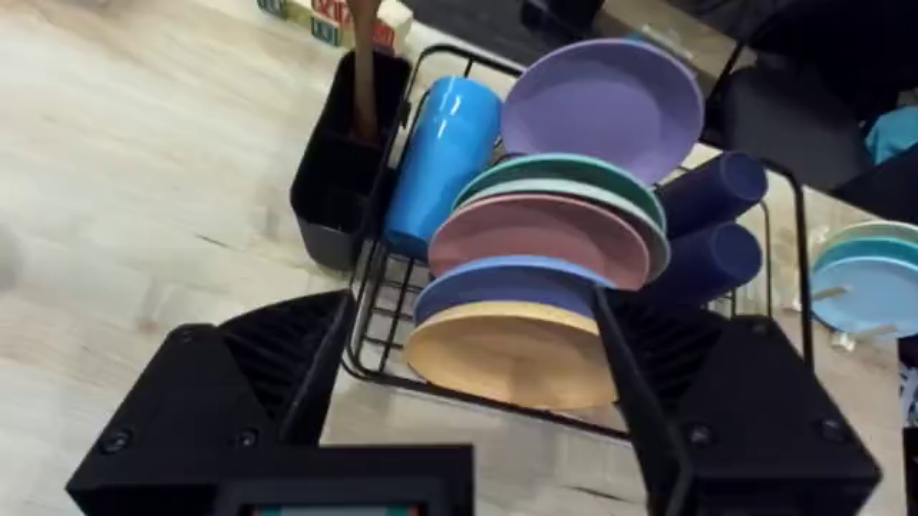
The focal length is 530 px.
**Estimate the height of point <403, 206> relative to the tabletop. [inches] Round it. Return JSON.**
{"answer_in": 3}

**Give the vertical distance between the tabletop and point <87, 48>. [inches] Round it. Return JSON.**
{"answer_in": 0}

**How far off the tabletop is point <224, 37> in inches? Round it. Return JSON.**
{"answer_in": 0}

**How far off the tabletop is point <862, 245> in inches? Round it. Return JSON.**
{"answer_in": 4}

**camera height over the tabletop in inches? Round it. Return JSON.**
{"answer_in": 18}

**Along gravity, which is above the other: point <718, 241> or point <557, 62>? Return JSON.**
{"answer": "point <557, 62>"}

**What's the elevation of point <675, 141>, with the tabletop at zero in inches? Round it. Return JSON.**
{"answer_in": 4}

